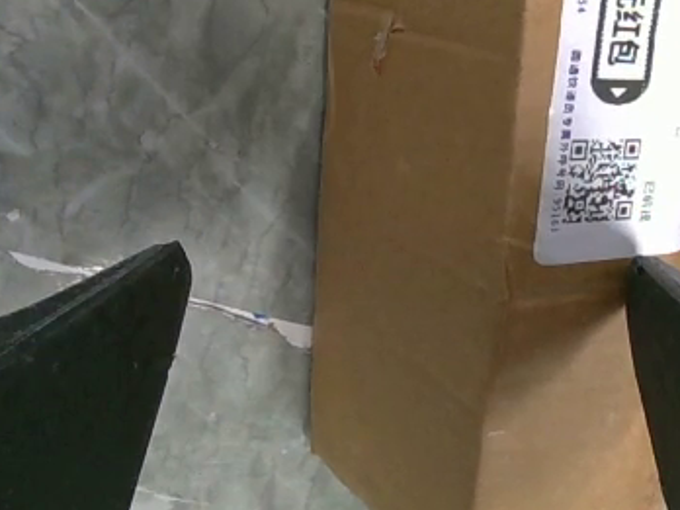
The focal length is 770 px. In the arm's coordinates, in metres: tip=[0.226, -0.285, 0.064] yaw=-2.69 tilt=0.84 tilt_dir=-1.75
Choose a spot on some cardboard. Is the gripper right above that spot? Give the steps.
Cardboard: at (477, 399)
Going straight down, the gripper lands at: (291, 205)
Offset right in the picture ≈ 0.007 m
Offset up in the picture ≈ -0.024 m
Picture right, in the arm's axes = (cos(yaw), sin(yaw)) = (cos(-2.69), sin(-2.69)) = (-0.900, -0.436)
Picture up, in the arm's axes = (-sin(yaw), cos(yaw)) = (0.436, -0.900)
Move = offset right · picture right + offset up · picture up = 0.007 · (-0.900, -0.436) + (-0.024) · (0.436, -0.900) = (-0.017, 0.019) m
New position = tip + move = (0.226, -0.285) + (-0.017, 0.019) = (0.209, -0.266) m
Distance to move = √((-0.017)² + 0.019²) = 0.025 m
Lined up (within 0.02 m)? 0.025 ≥ 0.02, so no
